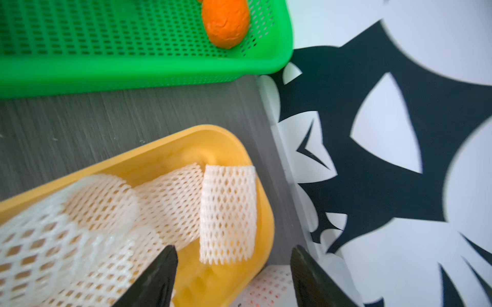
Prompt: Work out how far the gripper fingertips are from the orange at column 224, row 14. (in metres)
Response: Roughly 0.265m

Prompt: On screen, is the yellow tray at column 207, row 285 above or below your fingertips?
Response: Below

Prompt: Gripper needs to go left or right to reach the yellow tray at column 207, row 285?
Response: Left

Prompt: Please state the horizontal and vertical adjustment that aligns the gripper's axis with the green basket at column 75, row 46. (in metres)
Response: 0.184m to the left and 0.104m up

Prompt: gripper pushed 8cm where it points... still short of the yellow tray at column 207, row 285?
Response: No

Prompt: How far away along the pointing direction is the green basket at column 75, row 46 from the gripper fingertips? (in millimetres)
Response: Roughly 161mm

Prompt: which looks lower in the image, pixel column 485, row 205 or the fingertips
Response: The fingertips

